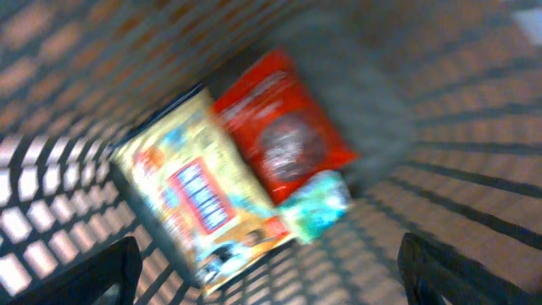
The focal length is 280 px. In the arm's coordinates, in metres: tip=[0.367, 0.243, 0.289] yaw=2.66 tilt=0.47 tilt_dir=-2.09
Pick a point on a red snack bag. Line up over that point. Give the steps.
Red snack bag: pixel (290, 143)
Where the gripper would land: (267, 183)
Gap right in the image ≈ 0.027 m
Gap up in the image ≈ 0.048 m
Image right, in the arm's axes = (cos(yaw), sin(yaw)) = (cos(2.66), sin(2.66)) = (-0.886, 0.463)
Image up, in the arm's axes = (-sin(yaw), cos(yaw)) = (-0.463, -0.886)
Move = gap right × image right + gap up × image up = 0.027 × (-0.886, 0.463) + 0.048 × (-0.463, -0.886) = (-0.046, -0.030) m
Goal = tip + move = (0.367, 0.243) + (-0.046, -0.030) = (0.321, 0.213) m
Length of the move = √((-0.046)² + (-0.030)²) = 0.055 m
Lined up already (within 0.02 m)? 0.055 ≥ 0.02, so no
